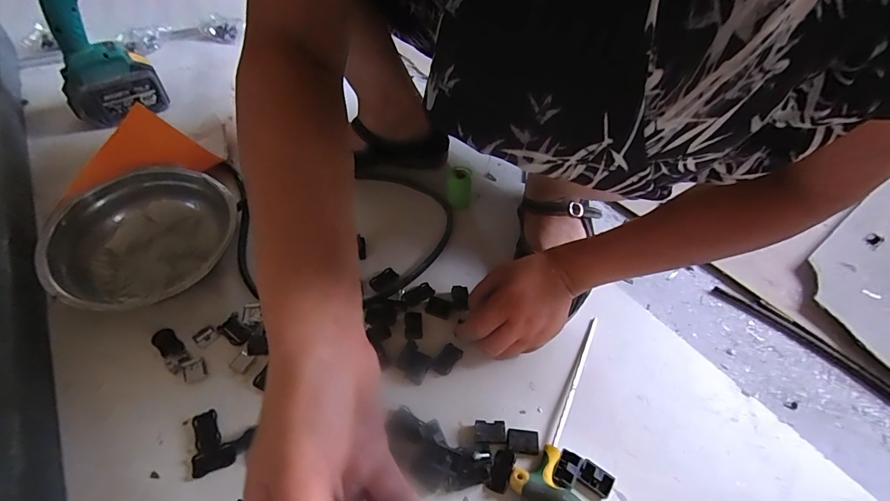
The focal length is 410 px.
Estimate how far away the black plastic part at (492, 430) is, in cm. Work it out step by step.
Edge pixels: (473, 432), (506, 432)
Actual span ≈ 3.0 cm
Span in the image = 506 - 473 = 33 px
Depth = focal length × actual span / span in the image = 410 × 3.0 / 33 = 37.3 cm
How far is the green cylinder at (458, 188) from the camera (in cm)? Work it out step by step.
Edge pixels: (460, 166), (457, 209)
Actual span ≈ 5.9 cm
Span in the image = √((460 - 457)² + (209 - 166)²) = 43 px
Depth = focal length × actual span / span in the image = 410 × 5.9 / 43 = 56.3 cm
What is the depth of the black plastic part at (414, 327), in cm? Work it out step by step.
Edge pixels: (413, 311), (413, 340)
Actual span ≈ 3.0 cm
Span in the image = 340 - 311 = 29 px
Depth = focal length × actual span / span in the image = 410 × 3.0 / 29 = 42.4 cm
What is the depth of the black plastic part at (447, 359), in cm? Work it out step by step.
Edge pixels: (457, 347), (436, 373)
Actual span ≈ 3.5 cm
Span in the image = √((457 - 436)² + (373 - 347)²) = 33 px
Depth = focal length × actual span / span in the image = 410 × 3.5 / 33 = 43.5 cm
